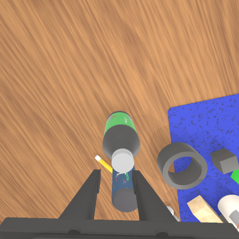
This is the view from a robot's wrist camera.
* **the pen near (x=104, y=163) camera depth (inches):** 15
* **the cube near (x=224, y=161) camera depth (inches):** 14
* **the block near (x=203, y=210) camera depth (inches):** 16
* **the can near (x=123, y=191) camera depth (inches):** 10
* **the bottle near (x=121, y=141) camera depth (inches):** 9
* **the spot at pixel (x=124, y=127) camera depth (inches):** 10
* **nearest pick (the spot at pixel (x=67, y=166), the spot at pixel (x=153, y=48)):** spot at pixel (x=153, y=48)
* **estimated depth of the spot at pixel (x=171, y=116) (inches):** 14
